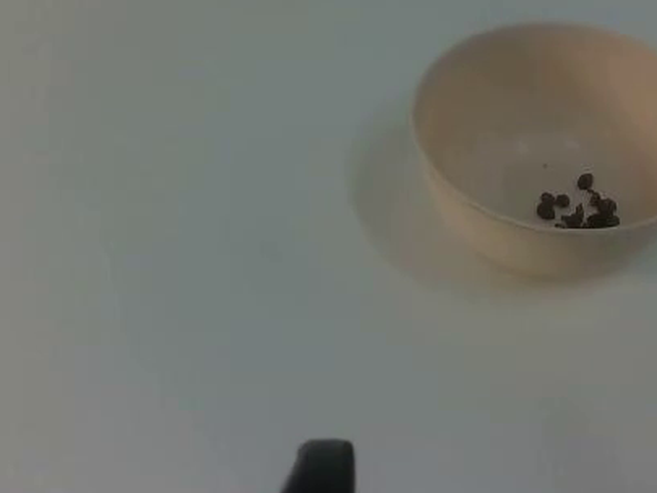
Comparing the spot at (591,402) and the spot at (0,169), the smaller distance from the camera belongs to the spot at (591,402).
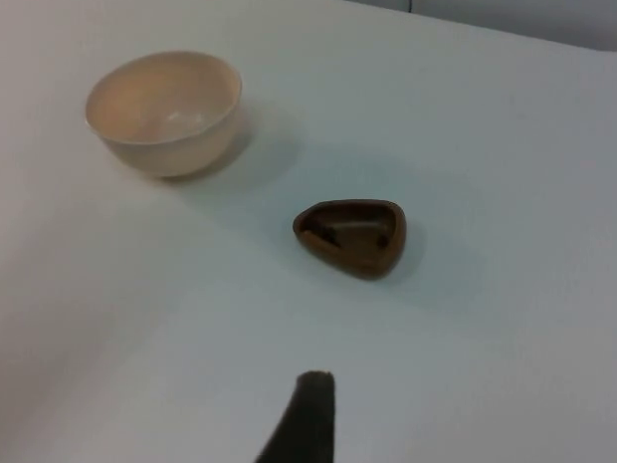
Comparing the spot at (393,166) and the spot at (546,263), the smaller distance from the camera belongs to the spot at (546,263).
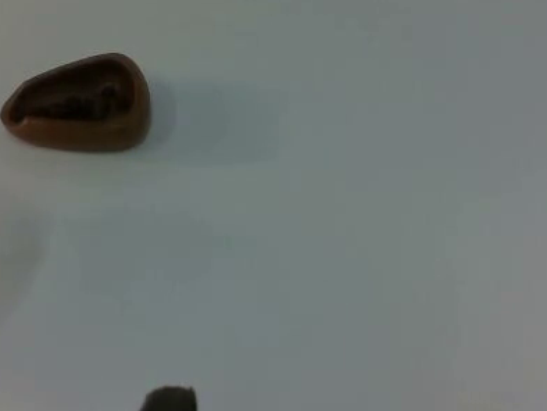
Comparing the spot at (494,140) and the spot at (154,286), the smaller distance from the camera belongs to the spot at (154,286).
